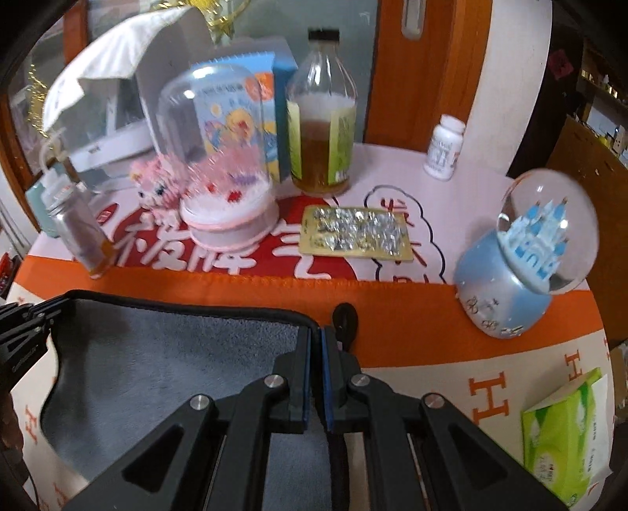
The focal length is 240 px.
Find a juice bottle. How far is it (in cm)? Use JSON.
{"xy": [322, 118], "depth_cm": 20.2}
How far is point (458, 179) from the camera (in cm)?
34.1
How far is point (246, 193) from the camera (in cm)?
21.4
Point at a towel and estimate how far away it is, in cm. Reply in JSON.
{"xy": [177, 366], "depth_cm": 15.3}
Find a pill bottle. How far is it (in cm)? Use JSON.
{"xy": [444, 147], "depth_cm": 28.7}
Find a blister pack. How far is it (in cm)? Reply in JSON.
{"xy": [353, 234], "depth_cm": 24.6}
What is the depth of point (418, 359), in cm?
17.3
